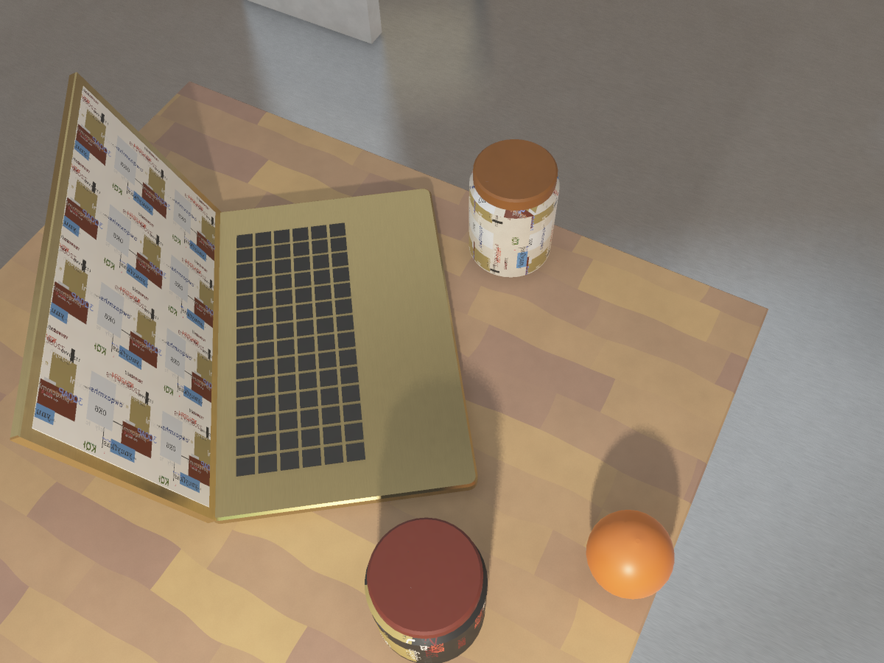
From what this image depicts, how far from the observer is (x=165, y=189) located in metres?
0.747

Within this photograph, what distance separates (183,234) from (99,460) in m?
0.267

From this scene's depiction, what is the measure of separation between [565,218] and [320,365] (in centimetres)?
108.6

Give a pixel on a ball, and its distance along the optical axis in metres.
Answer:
(630, 554), 0.589 metres

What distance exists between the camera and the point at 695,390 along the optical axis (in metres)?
0.729

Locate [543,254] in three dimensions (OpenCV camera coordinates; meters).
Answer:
(0.099, -0.075, 0.784)

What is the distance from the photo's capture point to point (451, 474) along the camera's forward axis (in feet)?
2.233

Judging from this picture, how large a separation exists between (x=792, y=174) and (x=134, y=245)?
5.021 ft

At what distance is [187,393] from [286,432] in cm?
9.0

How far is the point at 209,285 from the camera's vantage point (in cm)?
77.1

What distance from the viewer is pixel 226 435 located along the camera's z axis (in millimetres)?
705

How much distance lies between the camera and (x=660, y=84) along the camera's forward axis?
75.86 inches

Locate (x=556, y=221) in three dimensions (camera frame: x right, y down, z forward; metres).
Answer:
(0.246, -0.236, 1.715)

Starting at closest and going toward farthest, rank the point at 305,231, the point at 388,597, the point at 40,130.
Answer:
1. the point at 388,597
2. the point at 305,231
3. the point at 40,130

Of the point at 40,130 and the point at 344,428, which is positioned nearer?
the point at 344,428

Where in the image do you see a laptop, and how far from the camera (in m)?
(236, 339), 0.755 m

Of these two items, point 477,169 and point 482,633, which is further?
point 477,169

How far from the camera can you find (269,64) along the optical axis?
1.998 metres

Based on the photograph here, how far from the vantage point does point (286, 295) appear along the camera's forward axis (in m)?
0.779
